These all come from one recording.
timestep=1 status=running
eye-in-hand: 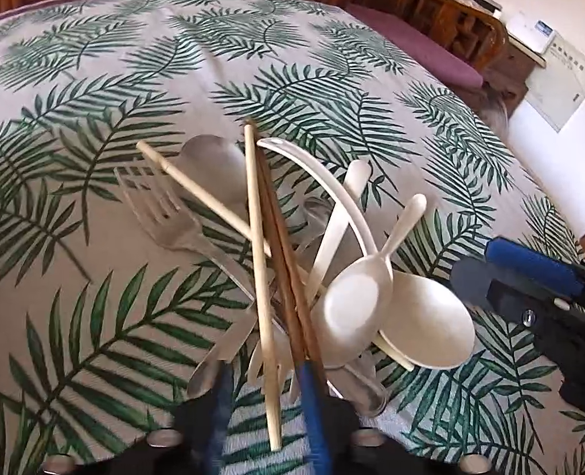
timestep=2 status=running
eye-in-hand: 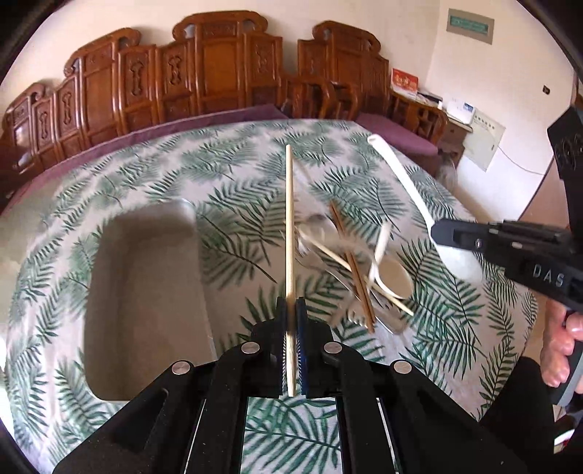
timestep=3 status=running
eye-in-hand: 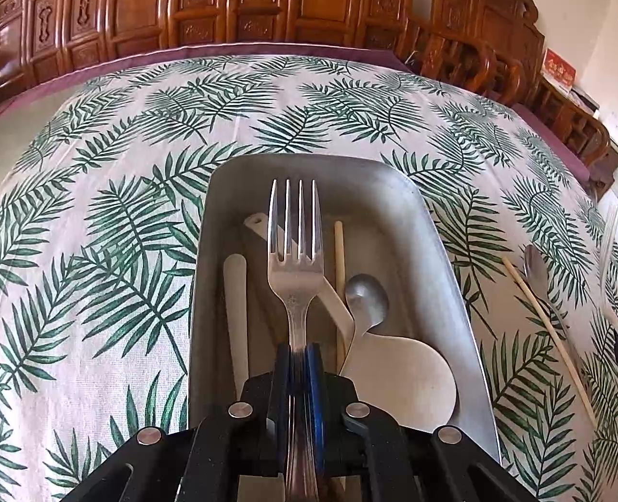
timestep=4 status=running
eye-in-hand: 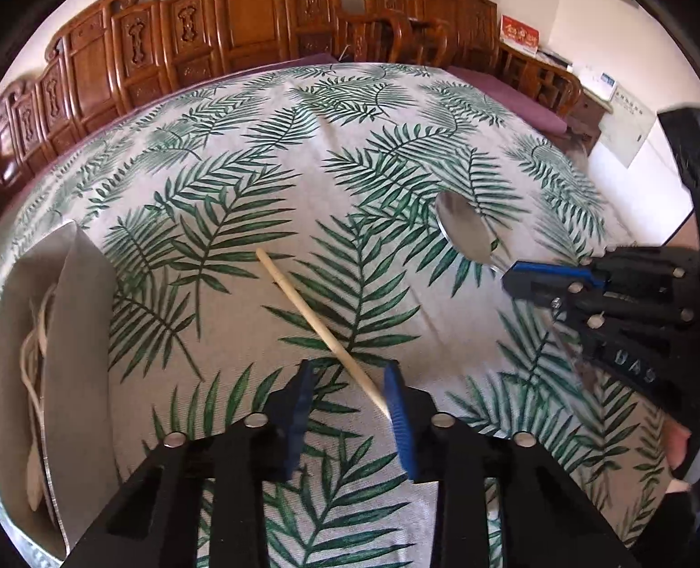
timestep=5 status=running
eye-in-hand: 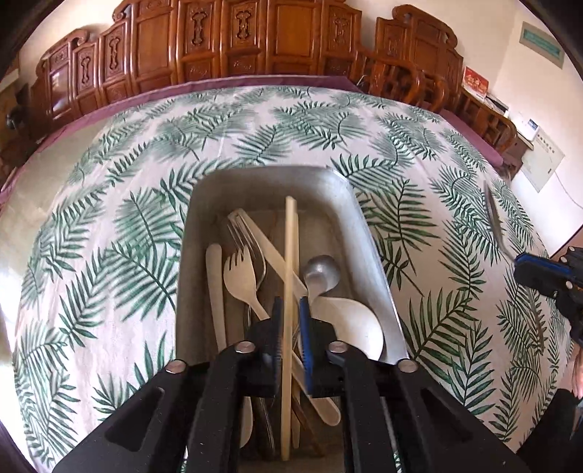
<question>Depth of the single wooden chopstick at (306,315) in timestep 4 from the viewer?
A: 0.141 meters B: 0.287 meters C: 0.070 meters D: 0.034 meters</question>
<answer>A</answer>
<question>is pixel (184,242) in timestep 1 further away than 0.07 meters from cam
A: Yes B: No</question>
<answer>A</answer>
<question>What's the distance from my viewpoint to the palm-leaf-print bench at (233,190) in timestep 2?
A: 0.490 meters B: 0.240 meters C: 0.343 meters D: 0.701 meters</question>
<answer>C</answer>
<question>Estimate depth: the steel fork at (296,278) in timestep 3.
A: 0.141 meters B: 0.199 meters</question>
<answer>A</answer>
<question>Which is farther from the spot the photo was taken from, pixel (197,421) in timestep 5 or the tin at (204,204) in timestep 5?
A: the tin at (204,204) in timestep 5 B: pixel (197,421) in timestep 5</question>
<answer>A</answer>
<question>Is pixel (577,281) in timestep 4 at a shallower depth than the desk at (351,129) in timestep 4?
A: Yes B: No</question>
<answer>A</answer>
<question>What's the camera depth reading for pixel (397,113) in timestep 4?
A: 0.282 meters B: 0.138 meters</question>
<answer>A</answer>
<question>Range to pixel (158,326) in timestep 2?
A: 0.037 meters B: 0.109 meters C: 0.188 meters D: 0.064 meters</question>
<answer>C</answer>
